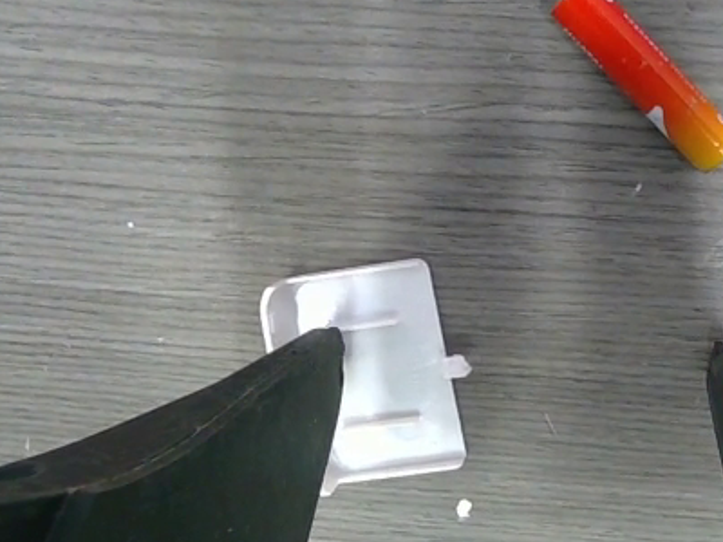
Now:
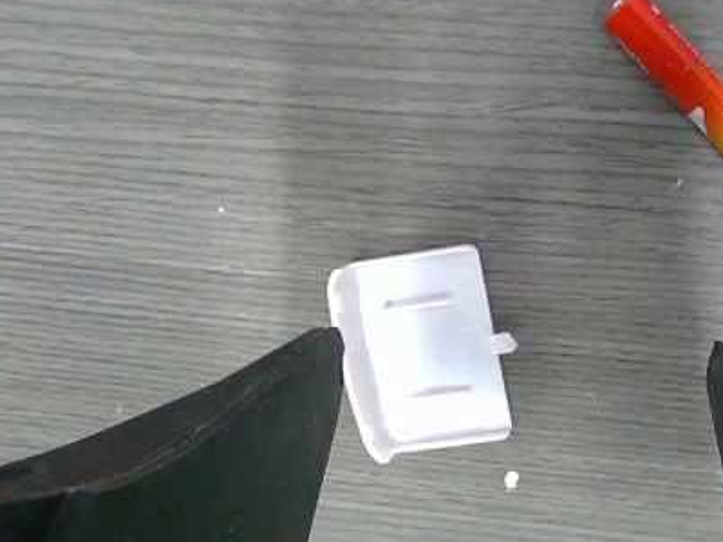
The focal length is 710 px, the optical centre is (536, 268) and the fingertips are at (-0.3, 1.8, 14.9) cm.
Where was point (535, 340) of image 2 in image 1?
[485, 361]
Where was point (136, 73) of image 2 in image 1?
[23, 71]
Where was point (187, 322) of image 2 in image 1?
[98, 348]
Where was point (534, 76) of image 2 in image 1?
[475, 72]
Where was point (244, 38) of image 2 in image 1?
[146, 31]
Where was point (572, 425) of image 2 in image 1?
[527, 450]
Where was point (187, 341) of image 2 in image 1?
[99, 369]
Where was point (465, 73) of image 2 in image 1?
[398, 69]
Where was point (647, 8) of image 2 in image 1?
out of view
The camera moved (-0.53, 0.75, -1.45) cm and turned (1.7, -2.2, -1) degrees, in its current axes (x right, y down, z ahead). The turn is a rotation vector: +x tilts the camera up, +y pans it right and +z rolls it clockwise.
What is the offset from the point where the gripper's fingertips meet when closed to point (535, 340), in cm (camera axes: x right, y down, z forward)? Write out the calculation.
Match in image 1: (485, 361)
Lens distortion: small
Corrected for the turn = (485, 361) rotated by (-1.7, 2.2, 1) degrees = (510, 382)
Parallax in y = 382 − 340 = 42 px
Pixels from centre = 382 − 268 = 114 px
Depth = (focal length × move down − pixels from centre × move ahead) / parallax = (710 × 0.75 − 114 × (-1.45)) / 42 = (532.5 − (-165.3)) / 42 = 697.8 / 42 = 16.6 cm
Right of the camera = (x − centre x) × depth / focal length = (535 − 536) × 16.6 / 710 = 0.0 cm
Down from the camera = (y − centre y) × depth / focal length = (340 − 268) × 16.6 / 710 = 1.7 cm
From the fingertips = (right, down, depth) − fingertips = (0.0, 1.7, 16.6) − (-0.3, 1.8, 14.9) = (0.3, -0.1, 1.7) cm
Would closing now pinch that exact spot? maybe
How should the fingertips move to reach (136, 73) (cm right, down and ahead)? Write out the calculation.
Match in image 1: (23, 71)
Lens distortion: small
Corrected for the turn = (23, 71) rotated by (-1.7, 2.2, 1) degrees = (70, 90)
Parallax in x = 70 − 136 = -66 px
Pixels from centre = 70 − 536 = -466 px
Depth = (focal length × move right − pixels from centre × move ahead) / parallax = (710 × (-0.53) − (-466) × (-1.45)) / (-66) = (-376.3 − 675.7) / (-66) = -1052 / (-66) = 15.9 cm
Right of the camera = (x − centre x) × depth / focal length = (136 − 536) × 15.9 / 710 = -9.0 cm
Down from the camera = (y − centre y) × depth / focal length = (73 − 268) × 15.9 / 710 = -4.4 cm
From the fingertips = (right, down, depth) − fingertips = (-9.0, -4.4, 15.9) − (-0.3, 1.8, 14.9) = (-8.7, -6.2, 1.0) cm
Would closing now pinch that exact spot? no
